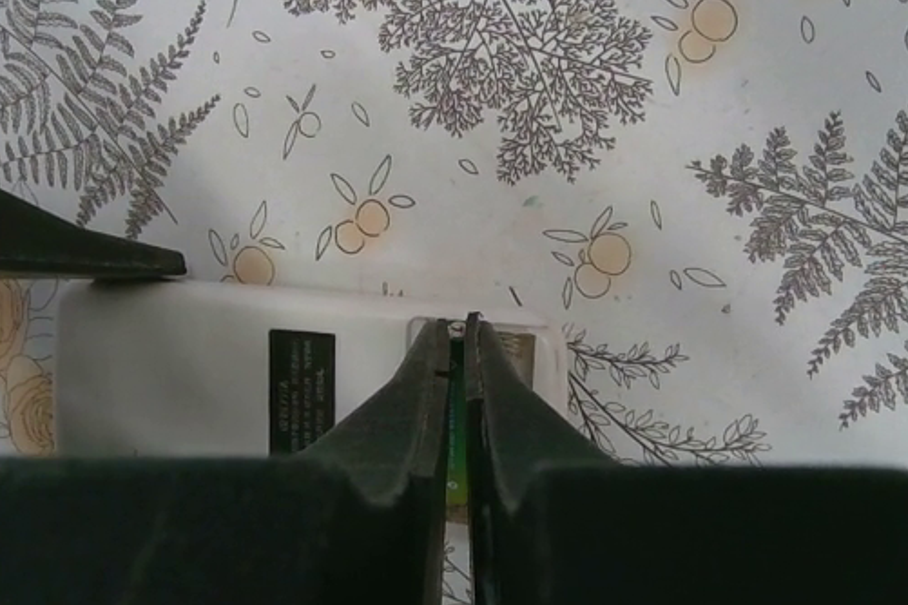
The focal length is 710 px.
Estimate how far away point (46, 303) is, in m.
0.210
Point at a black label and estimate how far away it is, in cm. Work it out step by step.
Location: (303, 357)
Edge pixels: (270, 391), (334, 391)
Size in the image = 334 - 270 = 64 px
Real size: about 1.6 cm
Depth = focal length * real size / size in the image = 710 * 1.6 / 64 = 17.8 cm
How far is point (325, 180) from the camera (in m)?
0.188
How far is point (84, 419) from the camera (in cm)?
18.4
